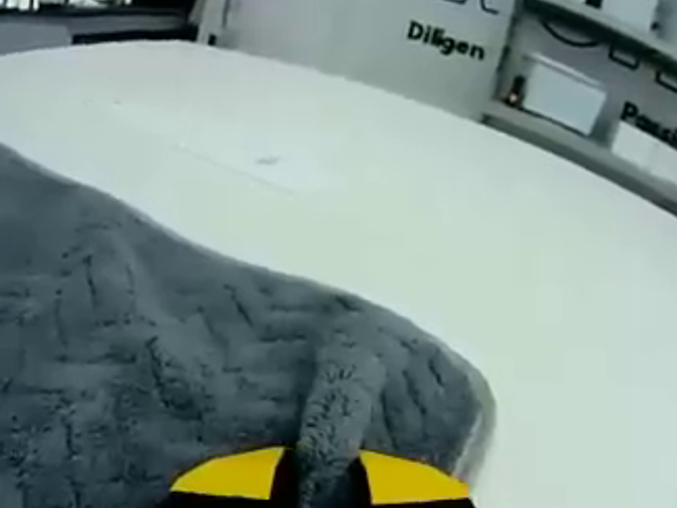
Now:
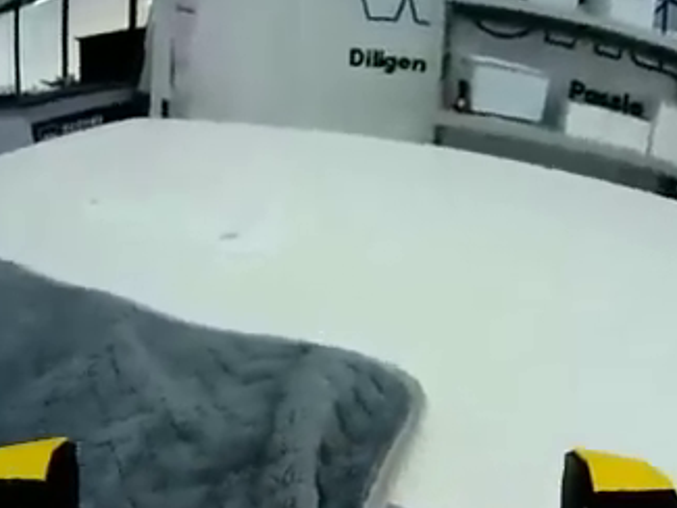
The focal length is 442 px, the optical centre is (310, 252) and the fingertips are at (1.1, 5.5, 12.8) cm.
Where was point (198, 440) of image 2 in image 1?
[194, 414]
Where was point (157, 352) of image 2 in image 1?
[154, 276]
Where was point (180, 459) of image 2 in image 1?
[164, 440]
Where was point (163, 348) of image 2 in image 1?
[163, 273]
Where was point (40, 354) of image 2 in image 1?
out of view
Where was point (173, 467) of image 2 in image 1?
[153, 451]
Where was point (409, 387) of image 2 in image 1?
[475, 386]
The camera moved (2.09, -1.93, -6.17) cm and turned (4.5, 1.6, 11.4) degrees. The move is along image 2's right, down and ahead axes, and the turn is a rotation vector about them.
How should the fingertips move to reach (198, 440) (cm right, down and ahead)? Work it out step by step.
Same point in image 1: (194, 414)
Lens distortion: too large to triangulate
Depth by eye ≈ 18.6 cm
Right of the camera ≈ -5.1 cm
Down from the camera ≈ 8.7 cm
Offset = (right, down, depth) - fingertips = (-5.1, 8.7, 18.6) - (1.1, 5.5, 12.8) = (-6.2, 3.2, 5.8) cm
Between the fingers? no
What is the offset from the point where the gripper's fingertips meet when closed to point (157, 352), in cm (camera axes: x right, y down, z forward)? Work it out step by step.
Same point in image 1: (154, 276)
Lens distortion: small
With the camera's turn undone = (154, 276) rotated by (-4.5, -1.6, -11.4) degrees = (150, 344)
Parallax in y = 344 - 352 = -8 px, too small to triangulate
Depth by eye ≈ 24.4 cm
Right of the camera ≈ -9.0 cm
Down from the camera ≈ 5.9 cm
Offset = (right, down, depth) - fingertips = (-9.0, 5.9, 24.4) - (1.1, 5.5, 12.8) = (-10.1, 0.4, 11.6) cm
Between the fingers? no
